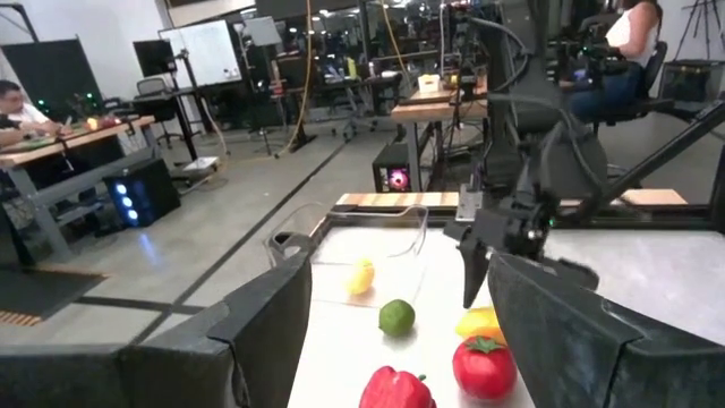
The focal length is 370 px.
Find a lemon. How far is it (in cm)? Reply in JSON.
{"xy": [364, 272], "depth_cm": 60.0}
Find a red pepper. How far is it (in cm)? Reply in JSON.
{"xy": [397, 390], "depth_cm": 36.8}
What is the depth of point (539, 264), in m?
0.411
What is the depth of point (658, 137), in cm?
325.8
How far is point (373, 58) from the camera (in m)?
4.257
